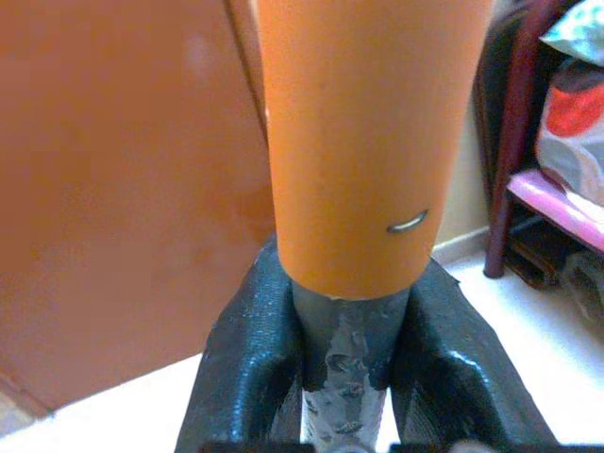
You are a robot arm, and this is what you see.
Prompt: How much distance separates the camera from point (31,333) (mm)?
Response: Approximately 831 millimetres

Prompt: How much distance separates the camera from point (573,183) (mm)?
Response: Approximately 710 millimetres

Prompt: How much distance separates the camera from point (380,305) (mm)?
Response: Approximately 62 millimetres

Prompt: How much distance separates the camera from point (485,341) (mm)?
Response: Approximately 62 millimetres

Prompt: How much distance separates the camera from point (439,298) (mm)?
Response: Approximately 67 millimetres

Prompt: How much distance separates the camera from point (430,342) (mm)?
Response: Approximately 61 millimetres

